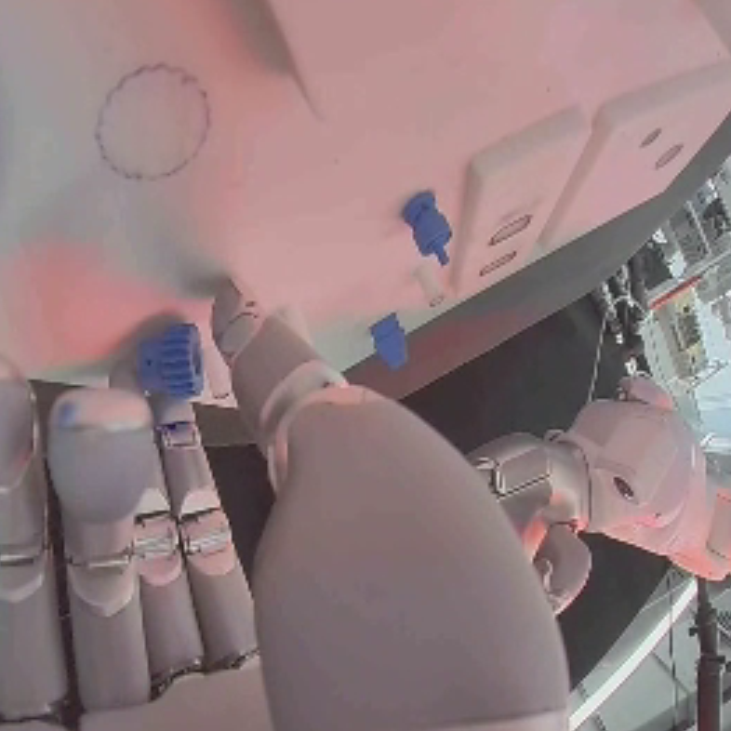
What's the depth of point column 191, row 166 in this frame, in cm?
8.1
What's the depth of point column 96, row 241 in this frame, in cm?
8.0
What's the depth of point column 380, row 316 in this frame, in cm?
25.1
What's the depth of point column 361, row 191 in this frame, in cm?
12.6
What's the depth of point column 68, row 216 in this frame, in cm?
6.8
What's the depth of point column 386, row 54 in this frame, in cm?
8.0
